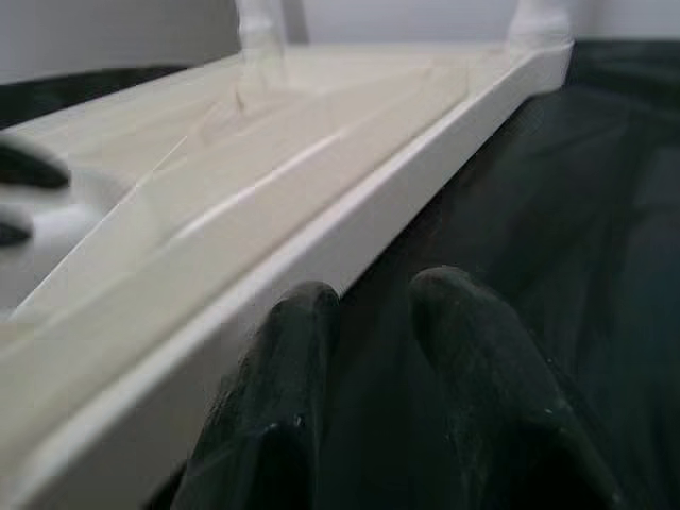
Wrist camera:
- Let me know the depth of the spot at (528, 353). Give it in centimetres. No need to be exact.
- Close to 6 centimetres.
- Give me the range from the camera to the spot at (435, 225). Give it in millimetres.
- The camera is 192 millimetres from the spot at (435, 225).
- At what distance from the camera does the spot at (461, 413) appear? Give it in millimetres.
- Estimated at 66 millimetres.
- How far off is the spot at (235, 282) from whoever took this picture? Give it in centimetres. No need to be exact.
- Roughly 13 centimetres.
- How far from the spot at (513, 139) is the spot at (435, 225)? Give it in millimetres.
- About 115 millimetres.
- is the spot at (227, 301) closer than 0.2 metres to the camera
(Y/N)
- Y
